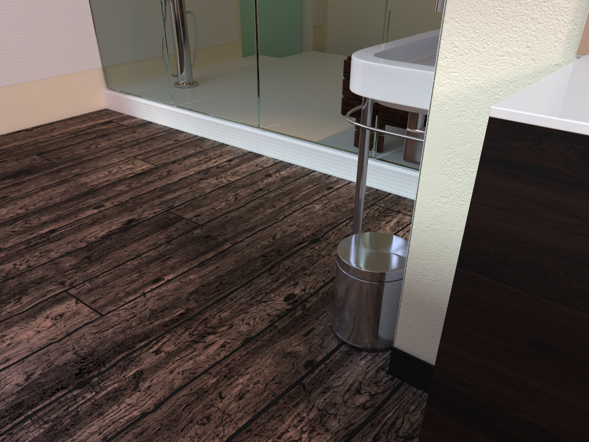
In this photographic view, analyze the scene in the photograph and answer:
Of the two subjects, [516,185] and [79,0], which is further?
[79,0]

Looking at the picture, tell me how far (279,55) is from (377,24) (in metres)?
0.54

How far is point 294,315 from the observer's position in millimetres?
1666

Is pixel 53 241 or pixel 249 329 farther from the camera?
pixel 53 241

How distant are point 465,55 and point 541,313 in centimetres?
51

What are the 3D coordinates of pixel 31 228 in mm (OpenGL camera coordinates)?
(-1047, -29, -2149)

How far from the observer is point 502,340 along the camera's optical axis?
2.35 feet

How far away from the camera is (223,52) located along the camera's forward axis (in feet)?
9.16

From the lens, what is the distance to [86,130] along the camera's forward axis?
3238 mm

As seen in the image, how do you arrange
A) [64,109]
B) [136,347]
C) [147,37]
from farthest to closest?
1. [64,109]
2. [147,37]
3. [136,347]

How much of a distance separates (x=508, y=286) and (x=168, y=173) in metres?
2.19

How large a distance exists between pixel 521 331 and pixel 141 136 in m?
2.78

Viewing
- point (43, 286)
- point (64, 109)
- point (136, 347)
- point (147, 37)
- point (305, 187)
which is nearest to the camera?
point (136, 347)

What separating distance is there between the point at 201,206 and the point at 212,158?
1.88 feet

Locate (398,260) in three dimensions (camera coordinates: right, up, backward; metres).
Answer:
(0.27, -0.10, -1.41)

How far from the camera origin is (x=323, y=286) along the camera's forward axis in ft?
5.92

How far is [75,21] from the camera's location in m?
3.30

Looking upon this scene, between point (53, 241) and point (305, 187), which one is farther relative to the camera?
point (305, 187)

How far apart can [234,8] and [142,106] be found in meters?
1.03

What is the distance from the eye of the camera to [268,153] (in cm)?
284

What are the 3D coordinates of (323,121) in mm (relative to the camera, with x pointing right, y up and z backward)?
(135, 465, -2564)

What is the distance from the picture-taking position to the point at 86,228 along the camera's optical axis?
2146 mm

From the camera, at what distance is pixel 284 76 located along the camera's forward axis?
2.61 m
